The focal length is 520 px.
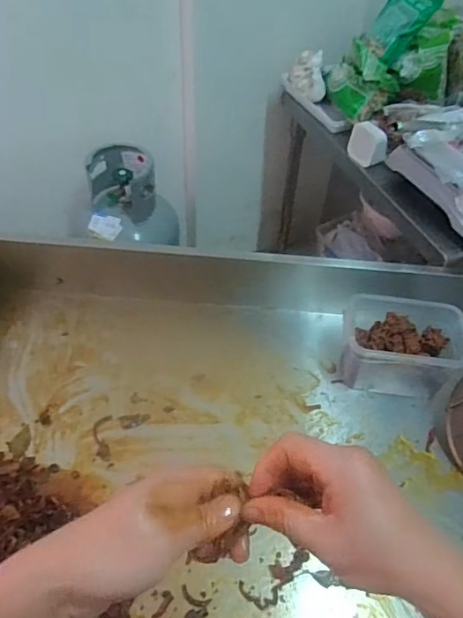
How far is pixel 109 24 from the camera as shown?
1.530 meters

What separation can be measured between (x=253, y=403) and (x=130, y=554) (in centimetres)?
71.7

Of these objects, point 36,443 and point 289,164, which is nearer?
point 36,443

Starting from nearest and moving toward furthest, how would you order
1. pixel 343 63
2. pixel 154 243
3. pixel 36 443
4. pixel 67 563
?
1. pixel 67 563
2. pixel 36 443
3. pixel 343 63
4. pixel 154 243

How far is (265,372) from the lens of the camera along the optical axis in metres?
1.049

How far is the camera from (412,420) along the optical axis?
0.987 metres

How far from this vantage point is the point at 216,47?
5.549 ft

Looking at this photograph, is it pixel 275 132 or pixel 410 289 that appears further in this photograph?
pixel 275 132

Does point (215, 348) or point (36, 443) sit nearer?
point (36, 443)

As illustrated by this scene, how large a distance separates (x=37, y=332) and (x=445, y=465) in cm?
83.3

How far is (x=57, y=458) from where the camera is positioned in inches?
36.00

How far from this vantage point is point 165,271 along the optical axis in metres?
1.175

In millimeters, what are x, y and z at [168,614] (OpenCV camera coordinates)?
(-91, 447, 750)

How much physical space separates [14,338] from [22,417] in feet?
0.598

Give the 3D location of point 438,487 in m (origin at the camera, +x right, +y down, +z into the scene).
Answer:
(0.367, 0.316, 0.893)

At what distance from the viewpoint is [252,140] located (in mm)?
1803

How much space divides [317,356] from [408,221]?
1.200 ft

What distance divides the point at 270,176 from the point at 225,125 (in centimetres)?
30.1

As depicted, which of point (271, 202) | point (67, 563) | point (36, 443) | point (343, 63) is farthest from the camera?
point (271, 202)

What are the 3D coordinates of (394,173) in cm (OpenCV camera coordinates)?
(37.5, -31.1, 118.4)

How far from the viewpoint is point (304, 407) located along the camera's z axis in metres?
0.993

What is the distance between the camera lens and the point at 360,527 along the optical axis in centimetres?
29.2

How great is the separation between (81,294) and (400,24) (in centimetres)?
93.4
